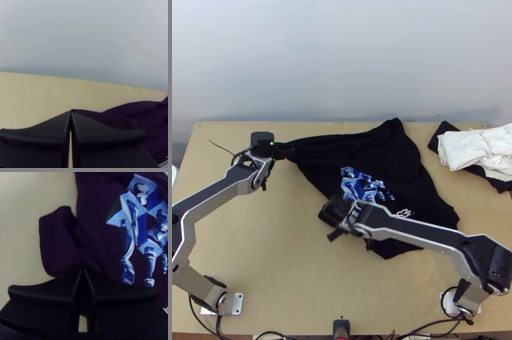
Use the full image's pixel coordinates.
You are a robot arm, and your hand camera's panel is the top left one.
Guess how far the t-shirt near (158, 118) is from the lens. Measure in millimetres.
~262 mm
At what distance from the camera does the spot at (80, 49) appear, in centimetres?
~31.1 cm
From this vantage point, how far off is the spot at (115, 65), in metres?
~0.349 m
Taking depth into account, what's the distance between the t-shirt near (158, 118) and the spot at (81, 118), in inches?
~12.2 in
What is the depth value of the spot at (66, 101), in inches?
~10.7 in
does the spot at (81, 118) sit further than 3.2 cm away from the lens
Yes
